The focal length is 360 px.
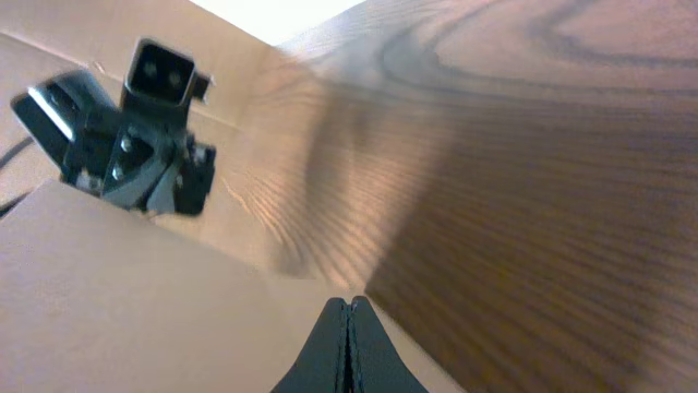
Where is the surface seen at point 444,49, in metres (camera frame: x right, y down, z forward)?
(0.086, -0.126, 0.306)

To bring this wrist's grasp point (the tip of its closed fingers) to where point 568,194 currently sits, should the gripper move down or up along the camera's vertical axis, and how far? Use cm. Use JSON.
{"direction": "up", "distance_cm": 3.5}

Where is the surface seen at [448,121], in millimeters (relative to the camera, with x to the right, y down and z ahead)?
(81, -58, 278)

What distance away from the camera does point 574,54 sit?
0.21 meters

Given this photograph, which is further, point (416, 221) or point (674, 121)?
point (416, 221)

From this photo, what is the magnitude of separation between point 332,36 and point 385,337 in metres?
0.53

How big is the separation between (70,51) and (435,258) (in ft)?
2.76

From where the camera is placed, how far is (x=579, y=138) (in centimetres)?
19.3

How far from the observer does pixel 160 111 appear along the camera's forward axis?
28.1 centimetres

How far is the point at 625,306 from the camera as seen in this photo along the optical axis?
0.16 meters

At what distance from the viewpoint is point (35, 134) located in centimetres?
29.5

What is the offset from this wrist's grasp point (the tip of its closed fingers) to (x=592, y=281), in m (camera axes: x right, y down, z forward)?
(0.120, 0.007, 0.075)

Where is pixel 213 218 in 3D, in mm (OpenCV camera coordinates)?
(-301, 54, 802)

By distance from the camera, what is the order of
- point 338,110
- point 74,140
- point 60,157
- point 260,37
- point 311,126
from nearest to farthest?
point 74,140, point 60,157, point 338,110, point 311,126, point 260,37

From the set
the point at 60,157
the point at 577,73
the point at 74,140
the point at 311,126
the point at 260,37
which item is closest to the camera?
the point at 577,73

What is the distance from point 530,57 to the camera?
0.23m

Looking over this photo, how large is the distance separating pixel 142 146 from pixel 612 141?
0.939 ft

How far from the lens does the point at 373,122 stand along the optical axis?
0.37 metres

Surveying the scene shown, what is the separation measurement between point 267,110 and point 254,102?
12.8 cm

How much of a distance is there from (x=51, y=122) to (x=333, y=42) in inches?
14.09

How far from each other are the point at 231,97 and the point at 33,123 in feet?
1.95

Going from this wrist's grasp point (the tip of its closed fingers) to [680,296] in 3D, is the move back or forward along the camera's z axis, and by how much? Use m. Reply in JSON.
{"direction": "forward", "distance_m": 0.049}

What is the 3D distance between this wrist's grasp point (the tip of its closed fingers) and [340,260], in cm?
25.3

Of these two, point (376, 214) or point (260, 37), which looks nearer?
point (376, 214)

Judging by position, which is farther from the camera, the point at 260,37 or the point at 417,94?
the point at 260,37

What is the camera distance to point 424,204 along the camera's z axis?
0.28m

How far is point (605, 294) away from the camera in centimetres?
16.4
